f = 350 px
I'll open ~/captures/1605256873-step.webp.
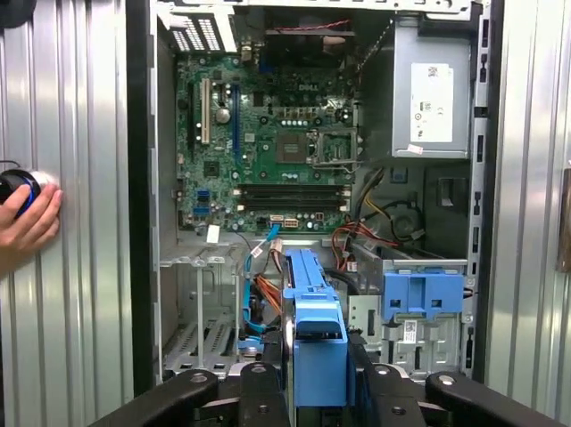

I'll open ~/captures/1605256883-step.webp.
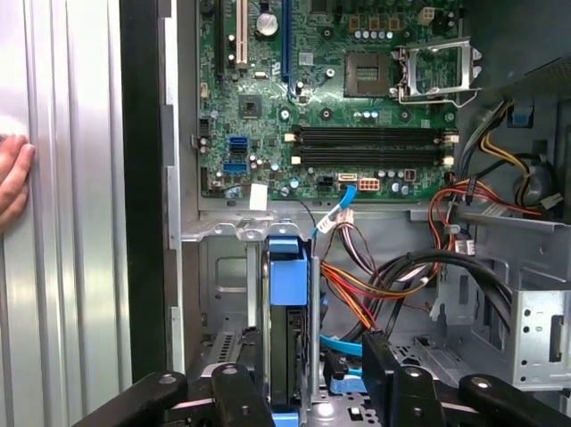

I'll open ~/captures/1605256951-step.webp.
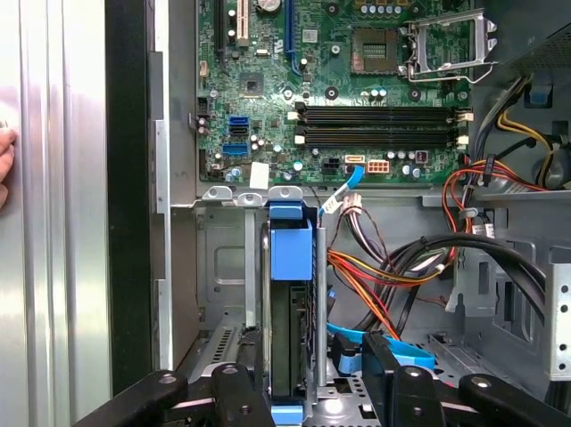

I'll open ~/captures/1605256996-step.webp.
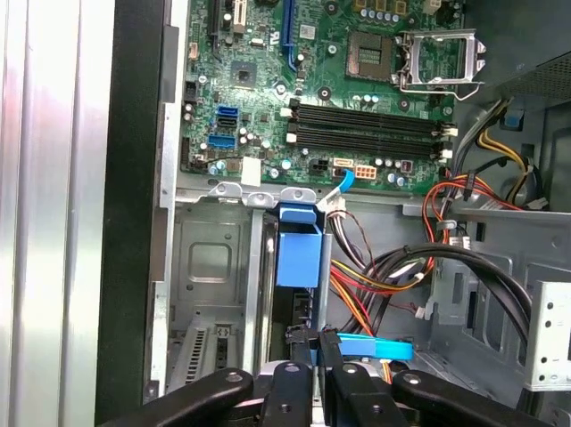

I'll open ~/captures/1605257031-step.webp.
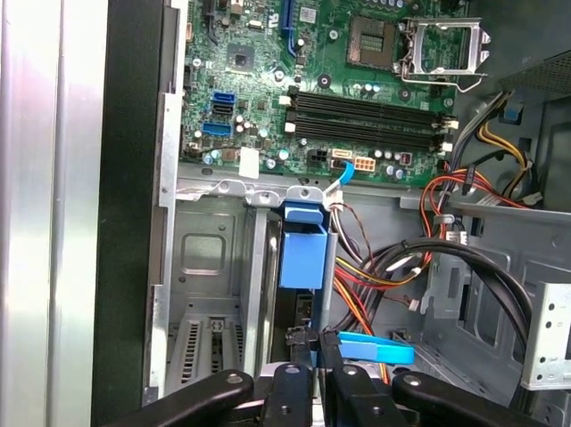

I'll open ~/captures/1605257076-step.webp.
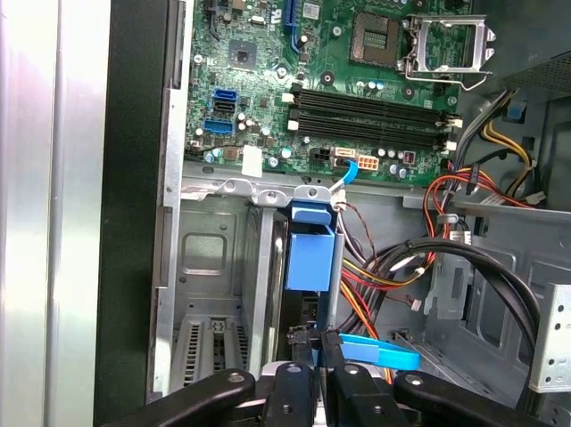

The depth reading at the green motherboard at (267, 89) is 28.8 centimetres.
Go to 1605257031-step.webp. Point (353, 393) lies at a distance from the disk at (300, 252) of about 7.5 centimetres.
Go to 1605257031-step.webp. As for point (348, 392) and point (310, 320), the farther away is point (310, 320).
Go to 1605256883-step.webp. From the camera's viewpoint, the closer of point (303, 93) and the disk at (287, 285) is the disk at (287, 285).
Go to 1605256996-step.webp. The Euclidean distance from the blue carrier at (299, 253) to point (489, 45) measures 27.1 centimetres.
